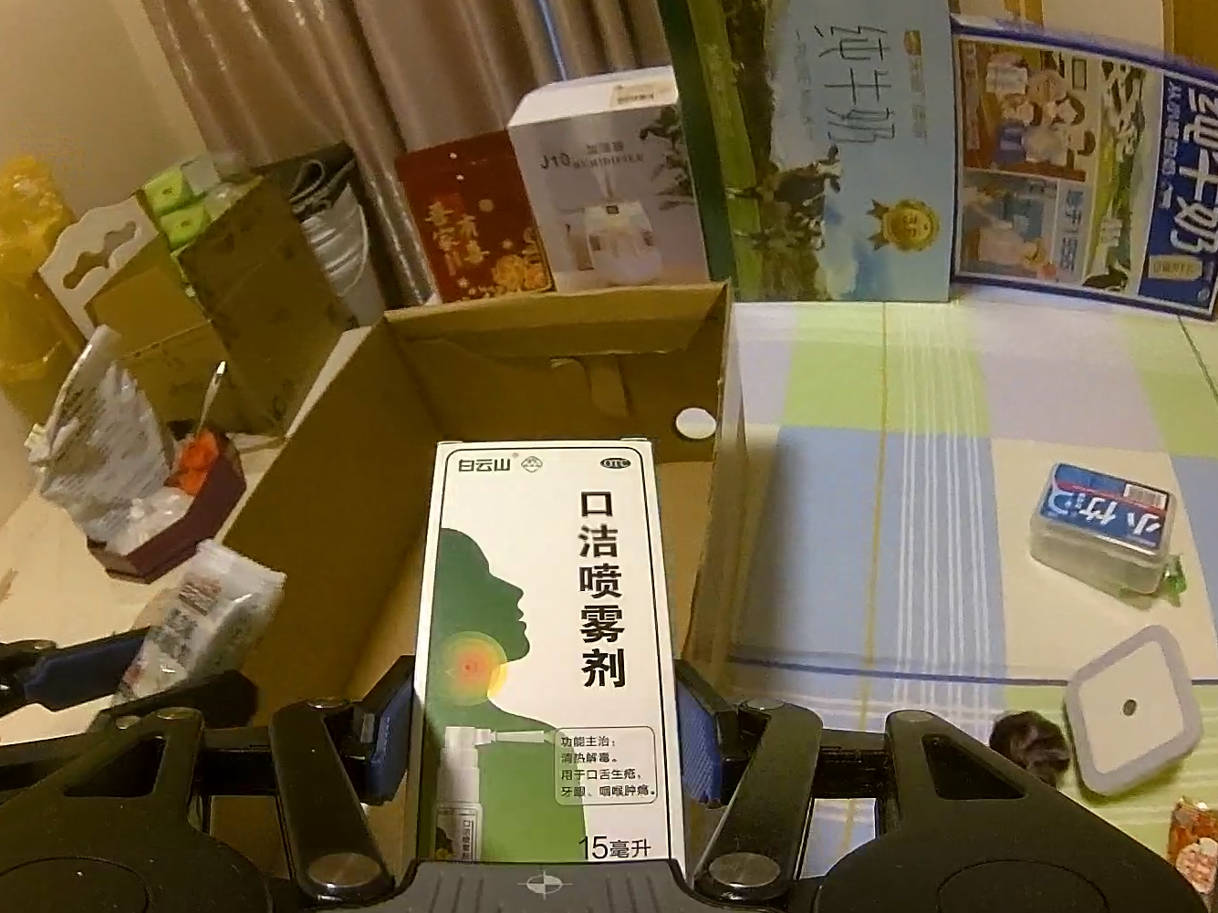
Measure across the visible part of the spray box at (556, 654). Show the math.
Physical size ≈ 5.0 cm
Opposite edges: (415, 661), (671, 649)
Apparent size = √((671 − 415)² + (661 − 649)²) = 256 px
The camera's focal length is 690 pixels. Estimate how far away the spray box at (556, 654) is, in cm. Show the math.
Distance from the camera = focal length × physical size ÷ apparent size = 690 × 5.0 ÷ 256 = 13.5 cm
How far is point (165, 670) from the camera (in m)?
0.18
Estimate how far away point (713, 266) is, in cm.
51.9
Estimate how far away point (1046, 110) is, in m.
0.34
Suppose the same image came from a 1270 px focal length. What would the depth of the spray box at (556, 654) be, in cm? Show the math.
Distance from the camera = focal length × physical size ÷ apparent size = 1270 × 5.0 ÷ 256 = 24.8 cm
